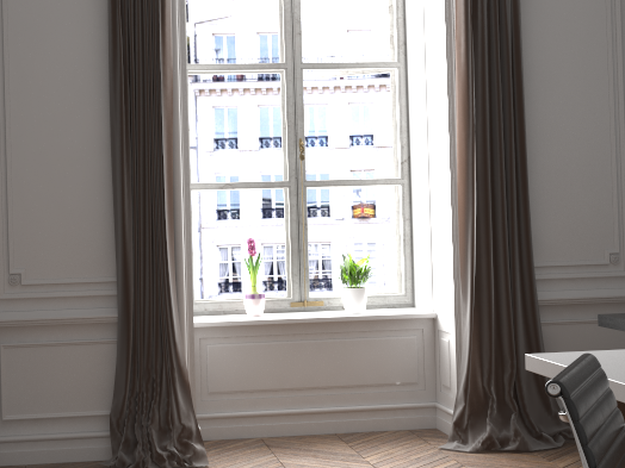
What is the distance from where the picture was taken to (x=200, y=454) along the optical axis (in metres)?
5.52

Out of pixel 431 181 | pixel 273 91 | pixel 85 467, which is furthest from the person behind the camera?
pixel 273 91

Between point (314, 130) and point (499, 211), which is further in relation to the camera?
point (314, 130)

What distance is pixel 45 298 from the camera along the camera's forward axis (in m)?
5.58

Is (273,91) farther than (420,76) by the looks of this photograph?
Yes

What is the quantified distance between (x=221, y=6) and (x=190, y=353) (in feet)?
14.7

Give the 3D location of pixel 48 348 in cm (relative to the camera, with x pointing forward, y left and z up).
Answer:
(558, 142, -62)

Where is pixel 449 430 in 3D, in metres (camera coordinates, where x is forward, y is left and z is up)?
(6.20, -0.77, -1.13)

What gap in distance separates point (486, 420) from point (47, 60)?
10.1 feet

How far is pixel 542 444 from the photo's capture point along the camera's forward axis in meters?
5.86

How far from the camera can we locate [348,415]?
6.30 m

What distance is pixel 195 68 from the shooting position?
640 cm

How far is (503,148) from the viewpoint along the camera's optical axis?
6036 mm

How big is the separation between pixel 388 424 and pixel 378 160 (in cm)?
366

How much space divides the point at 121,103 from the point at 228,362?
65.4 inches

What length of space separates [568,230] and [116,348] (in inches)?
105

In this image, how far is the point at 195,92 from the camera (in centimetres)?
927

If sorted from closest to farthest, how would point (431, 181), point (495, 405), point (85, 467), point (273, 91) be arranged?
1. point (85, 467)
2. point (495, 405)
3. point (431, 181)
4. point (273, 91)

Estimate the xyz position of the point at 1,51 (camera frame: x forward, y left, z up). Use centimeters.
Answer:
(551, 167, 98)

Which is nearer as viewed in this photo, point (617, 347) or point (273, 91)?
point (617, 347)

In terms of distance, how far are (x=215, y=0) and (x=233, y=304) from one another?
3.82 m

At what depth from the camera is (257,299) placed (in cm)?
628

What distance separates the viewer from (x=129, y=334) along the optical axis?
5.55m
